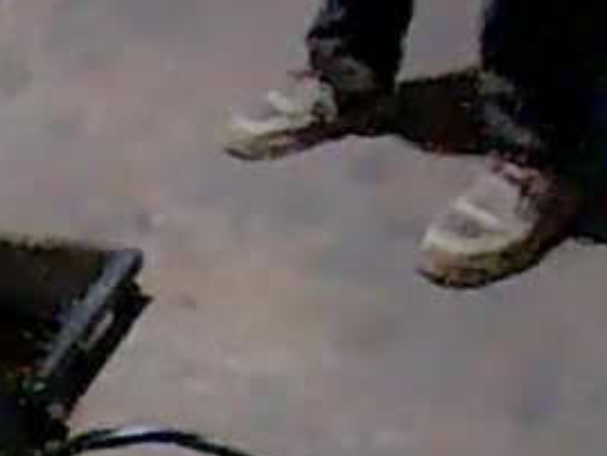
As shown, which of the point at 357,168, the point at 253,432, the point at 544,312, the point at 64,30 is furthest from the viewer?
the point at 64,30

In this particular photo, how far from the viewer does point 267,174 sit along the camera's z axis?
6.275ft

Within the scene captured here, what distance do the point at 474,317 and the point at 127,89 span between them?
85.4 centimetres

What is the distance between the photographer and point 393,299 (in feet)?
5.53

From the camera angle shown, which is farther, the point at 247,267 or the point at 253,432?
the point at 247,267

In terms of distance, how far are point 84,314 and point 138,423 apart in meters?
0.18

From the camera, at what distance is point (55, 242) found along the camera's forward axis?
171.2 centimetres

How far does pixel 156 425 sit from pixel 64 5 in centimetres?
114.1

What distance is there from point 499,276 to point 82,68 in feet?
2.89

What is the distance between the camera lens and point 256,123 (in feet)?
6.42

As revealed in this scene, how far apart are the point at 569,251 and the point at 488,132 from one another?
29.4cm

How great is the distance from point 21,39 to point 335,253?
81.3 cm

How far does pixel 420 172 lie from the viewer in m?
1.94

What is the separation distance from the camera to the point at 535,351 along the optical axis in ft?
5.20

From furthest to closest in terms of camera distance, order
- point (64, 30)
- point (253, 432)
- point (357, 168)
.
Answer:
point (64, 30), point (357, 168), point (253, 432)

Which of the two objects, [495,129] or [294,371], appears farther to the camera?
[495,129]

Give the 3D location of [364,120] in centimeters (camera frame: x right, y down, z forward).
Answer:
(8.7, -15.4, 197.7)

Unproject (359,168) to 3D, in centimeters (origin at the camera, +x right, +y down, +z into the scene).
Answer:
(7.9, -8.4, 193.2)

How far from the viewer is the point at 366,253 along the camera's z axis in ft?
5.82

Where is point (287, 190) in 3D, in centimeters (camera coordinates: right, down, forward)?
(-2.2, -5.1, 188.1)

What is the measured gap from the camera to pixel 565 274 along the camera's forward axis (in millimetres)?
1699

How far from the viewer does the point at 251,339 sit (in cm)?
158.8

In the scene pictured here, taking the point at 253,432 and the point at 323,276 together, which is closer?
the point at 253,432
